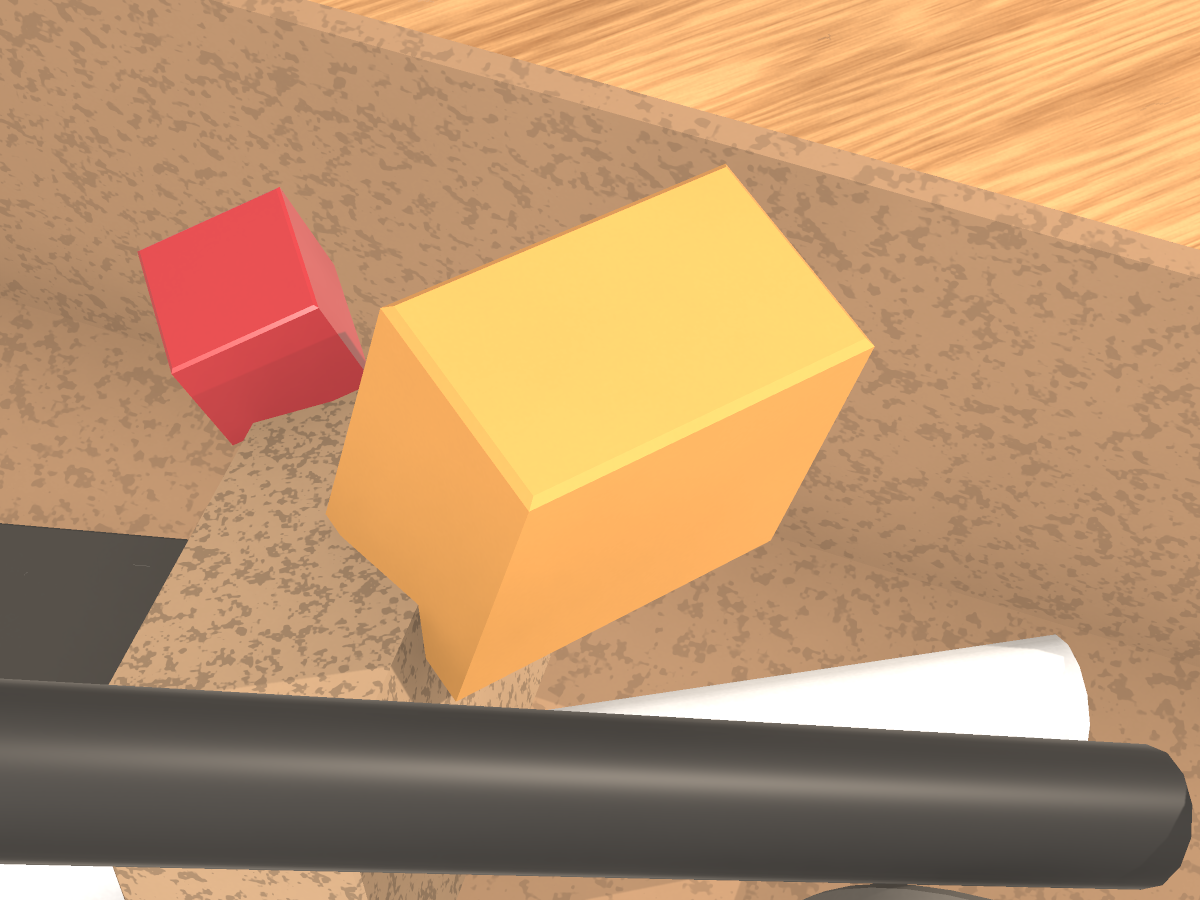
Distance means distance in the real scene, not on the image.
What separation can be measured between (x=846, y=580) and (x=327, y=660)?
16.1 cm

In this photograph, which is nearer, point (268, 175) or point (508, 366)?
point (508, 366)

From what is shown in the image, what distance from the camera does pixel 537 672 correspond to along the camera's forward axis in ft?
1.60

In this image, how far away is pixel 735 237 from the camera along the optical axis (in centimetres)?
41.1

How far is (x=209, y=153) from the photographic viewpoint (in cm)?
51.0

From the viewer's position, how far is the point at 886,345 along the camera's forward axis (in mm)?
484

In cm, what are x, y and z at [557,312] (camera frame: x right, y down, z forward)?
(-0.6, -2.1, 39.5)

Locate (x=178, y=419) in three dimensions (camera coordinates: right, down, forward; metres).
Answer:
(-0.091, -0.007, 0.563)

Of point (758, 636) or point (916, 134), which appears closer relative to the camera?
point (758, 636)

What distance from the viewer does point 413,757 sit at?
0.37 m

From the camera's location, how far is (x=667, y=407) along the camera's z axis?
38.9cm

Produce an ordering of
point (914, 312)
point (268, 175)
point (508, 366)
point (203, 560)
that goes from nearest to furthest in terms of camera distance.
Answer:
point (508, 366), point (203, 560), point (914, 312), point (268, 175)

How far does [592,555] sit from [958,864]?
0.08 meters

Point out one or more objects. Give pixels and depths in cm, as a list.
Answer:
- cube [252, 315]: 44.2 cm

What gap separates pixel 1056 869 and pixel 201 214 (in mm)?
218

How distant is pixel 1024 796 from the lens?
424 mm

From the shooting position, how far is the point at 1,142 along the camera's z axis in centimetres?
53.2

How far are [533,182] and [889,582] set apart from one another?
122 millimetres
